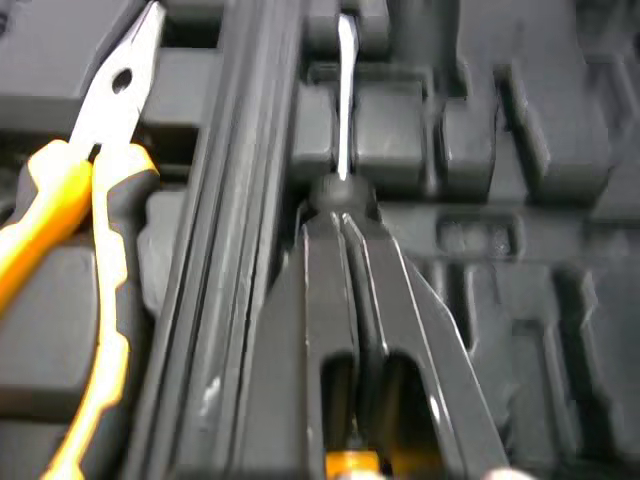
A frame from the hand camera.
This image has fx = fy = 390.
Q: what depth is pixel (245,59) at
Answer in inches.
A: Pixel (245,59) sits about 4.8in away.
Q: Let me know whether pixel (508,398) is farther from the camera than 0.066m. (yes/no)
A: yes
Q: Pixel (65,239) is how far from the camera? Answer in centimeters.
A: Its depth is about 10.8cm.
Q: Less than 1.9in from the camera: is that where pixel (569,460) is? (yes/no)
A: no
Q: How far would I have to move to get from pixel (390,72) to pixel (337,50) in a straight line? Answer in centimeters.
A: The distance is about 2.0cm.
